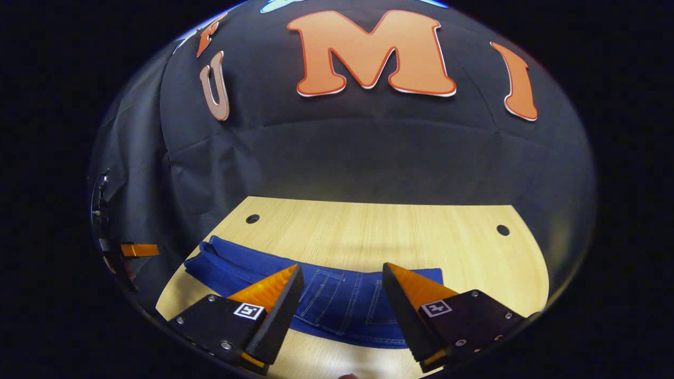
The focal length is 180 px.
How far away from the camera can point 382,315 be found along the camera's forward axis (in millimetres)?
199

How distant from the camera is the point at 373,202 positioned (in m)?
0.527

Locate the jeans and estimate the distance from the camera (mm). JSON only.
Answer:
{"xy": [337, 302], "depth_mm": 236}

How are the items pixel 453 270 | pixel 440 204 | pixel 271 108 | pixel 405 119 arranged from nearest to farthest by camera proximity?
pixel 453 270 → pixel 405 119 → pixel 271 108 → pixel 440 204

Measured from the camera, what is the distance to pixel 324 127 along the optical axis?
403 millimetres

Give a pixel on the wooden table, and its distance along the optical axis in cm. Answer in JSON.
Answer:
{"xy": [401, 232], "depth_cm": 38.9}

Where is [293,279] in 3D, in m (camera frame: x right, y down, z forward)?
(-0.034, 0.080, 0.116)

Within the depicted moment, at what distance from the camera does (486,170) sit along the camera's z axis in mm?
349

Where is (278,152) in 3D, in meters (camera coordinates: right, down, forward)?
(-0.175, -0.128, 0.489)

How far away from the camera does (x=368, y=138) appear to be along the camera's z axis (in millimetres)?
396

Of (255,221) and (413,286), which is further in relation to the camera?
(255,221)

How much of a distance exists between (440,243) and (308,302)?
31.7cm

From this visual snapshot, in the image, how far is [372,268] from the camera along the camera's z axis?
0.995 ft

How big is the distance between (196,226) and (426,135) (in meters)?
1.070

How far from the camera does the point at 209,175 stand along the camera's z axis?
573 mm

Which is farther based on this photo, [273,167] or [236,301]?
[273,167]

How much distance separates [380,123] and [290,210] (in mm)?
395

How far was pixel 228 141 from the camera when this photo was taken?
1.648 feet

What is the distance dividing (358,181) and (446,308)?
447 mm
